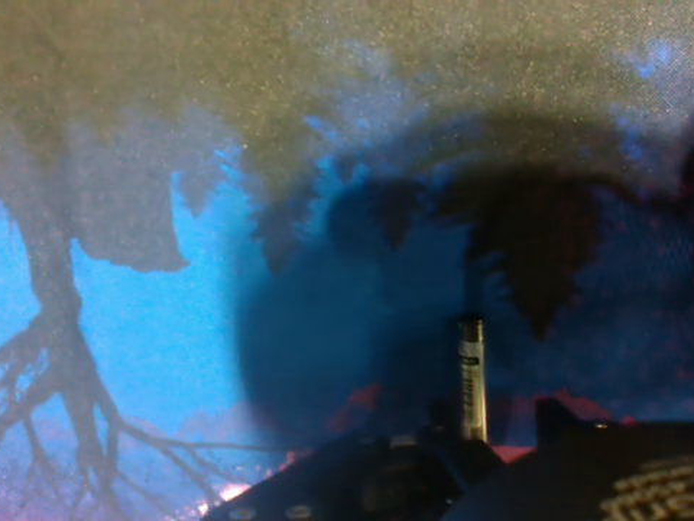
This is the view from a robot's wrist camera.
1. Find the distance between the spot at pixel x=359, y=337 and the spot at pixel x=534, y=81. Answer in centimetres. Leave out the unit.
9.8
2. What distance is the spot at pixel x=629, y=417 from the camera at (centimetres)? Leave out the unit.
22.1
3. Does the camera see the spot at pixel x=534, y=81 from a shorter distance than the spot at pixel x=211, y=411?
Yes
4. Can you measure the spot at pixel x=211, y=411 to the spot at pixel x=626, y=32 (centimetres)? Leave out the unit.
18.0
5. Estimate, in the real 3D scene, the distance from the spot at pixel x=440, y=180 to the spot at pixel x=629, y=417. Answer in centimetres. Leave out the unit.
10.6
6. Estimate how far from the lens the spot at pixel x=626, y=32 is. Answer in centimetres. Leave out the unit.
19.1
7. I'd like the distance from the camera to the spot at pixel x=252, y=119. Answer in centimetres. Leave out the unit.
20.3
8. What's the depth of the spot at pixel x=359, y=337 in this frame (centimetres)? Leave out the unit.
21.8
